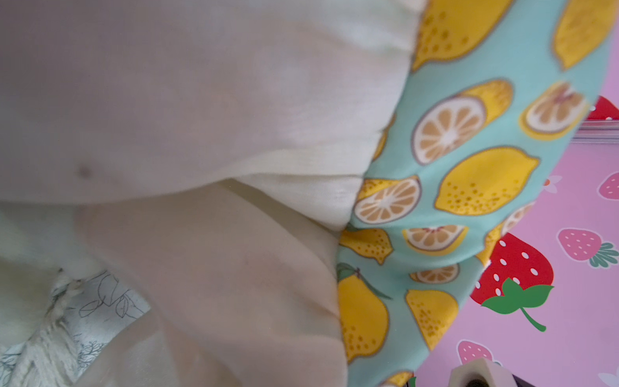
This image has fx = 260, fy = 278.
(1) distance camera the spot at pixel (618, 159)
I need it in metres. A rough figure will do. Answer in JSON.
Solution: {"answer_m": 0.54}
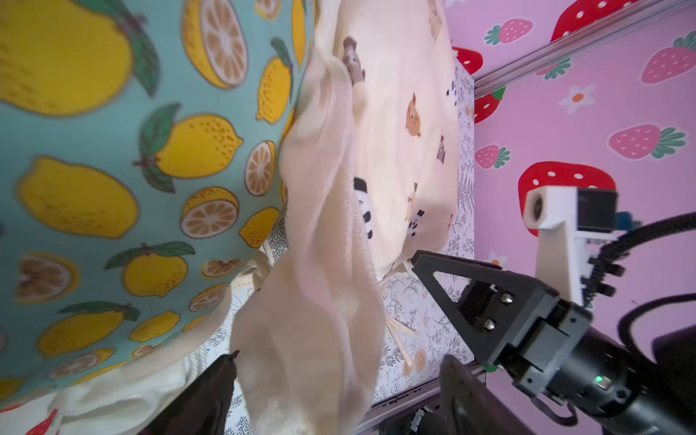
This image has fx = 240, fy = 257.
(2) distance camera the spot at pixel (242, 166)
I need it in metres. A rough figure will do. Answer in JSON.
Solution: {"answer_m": 0.09}
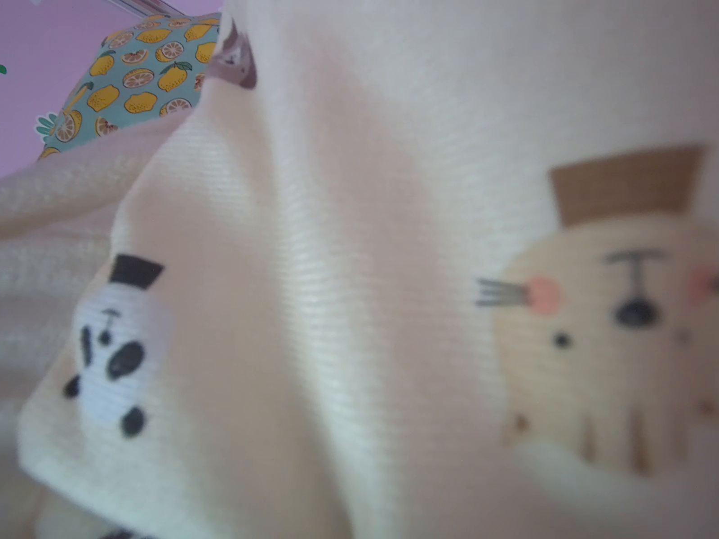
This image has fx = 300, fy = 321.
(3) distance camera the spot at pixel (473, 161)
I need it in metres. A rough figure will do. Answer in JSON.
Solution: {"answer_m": 0.05}
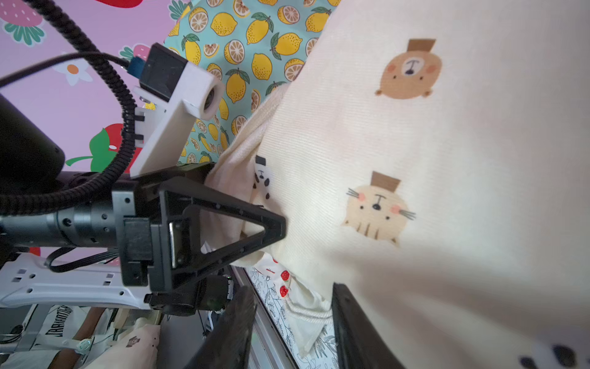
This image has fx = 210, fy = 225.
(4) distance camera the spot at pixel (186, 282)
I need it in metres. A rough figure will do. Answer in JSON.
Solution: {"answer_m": 0.13}
